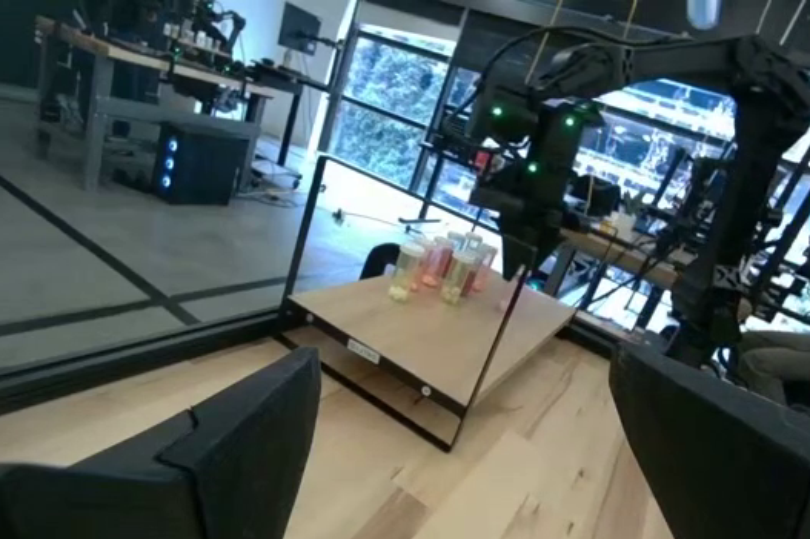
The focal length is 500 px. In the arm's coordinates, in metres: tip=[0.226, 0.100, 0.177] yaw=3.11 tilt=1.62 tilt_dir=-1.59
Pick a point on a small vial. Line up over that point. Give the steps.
Small vial: at (409, 258)
Spot straight below the gripper: below the image
Offset right in the image ~ 0.008 m
Offset up in the image ~ 0.436 m
Image right, in the arm's axes = (cos(yaw), sin(yaw)) = (cos(3.11), sin(3.11)) = (-1.000, 0.032)
Image up, in the arm's axes = (-sin(yaw), cos(yaw)) = (-0.032, -1.000)
Move = offset right * image right + offset up * image up = 0.008 * (-1.000, 0.032) + 0.436 * (-0.032, -1.000) = (-0.022, -0.436) m
Target = tip + move = (0.226, 0.100) + (-0.022, -0.436) = (0.204, -0.336) m
Distance to move = sqrt((-0.022)**2 + (-0.436)**2) = 0.437 m
Lined up already (within 0.02 m)? 0.437 >= 0.02, so no
